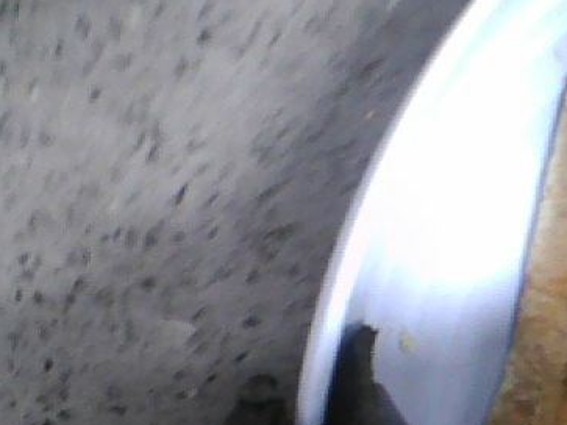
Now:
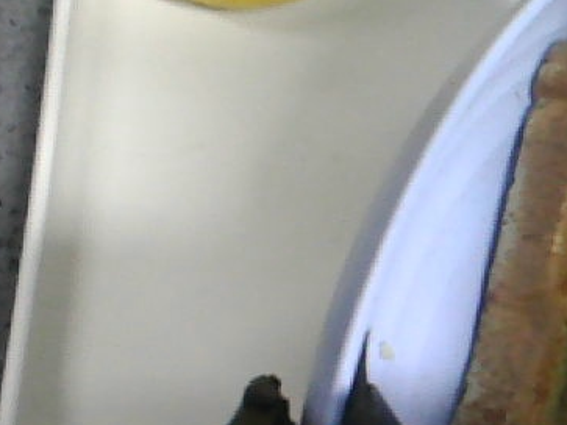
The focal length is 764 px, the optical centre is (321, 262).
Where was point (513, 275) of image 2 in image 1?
moved
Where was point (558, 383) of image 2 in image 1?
moved
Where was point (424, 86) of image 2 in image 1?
out of view
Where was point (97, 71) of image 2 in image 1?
out of view
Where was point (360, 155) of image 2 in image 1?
out of view
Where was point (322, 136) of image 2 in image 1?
out of view
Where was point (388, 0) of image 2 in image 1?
out of view
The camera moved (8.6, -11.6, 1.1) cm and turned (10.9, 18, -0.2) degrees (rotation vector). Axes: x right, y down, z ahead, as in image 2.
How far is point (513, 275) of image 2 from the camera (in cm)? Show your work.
In image 1: it moved, so can't triangulate
Depth ≈ 14.4 cm
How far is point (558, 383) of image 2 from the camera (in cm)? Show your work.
In image 1: it moved, so can't triangulate
Depth ≈ 13.9 cm
